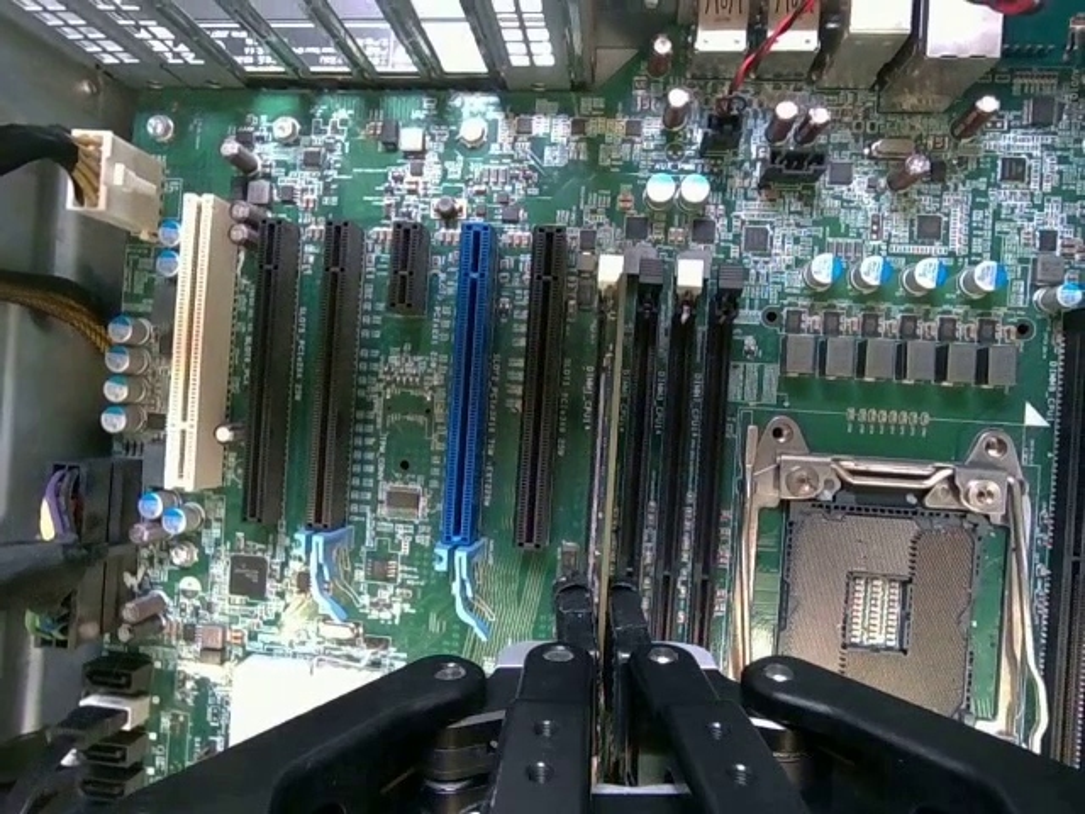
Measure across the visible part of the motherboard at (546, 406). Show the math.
Real size ≈ 27.3 cm
Opposite edges: (104, 421), (1061, 390)
Apparent size = √((1061 - 104)² + (421 - 390)²) = 958 px
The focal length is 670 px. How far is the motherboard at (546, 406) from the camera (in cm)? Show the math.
Distance = focal length × real size / apparent size = 670 × 27.3 / 958 = 19.1 cm
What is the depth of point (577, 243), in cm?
19.3
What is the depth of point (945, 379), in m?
0.18
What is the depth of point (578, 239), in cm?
19.3
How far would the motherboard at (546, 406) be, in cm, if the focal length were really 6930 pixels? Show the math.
Distance = focal length × real size / apparent size = 6930 × 27.3 / 958 = 197.5 cm
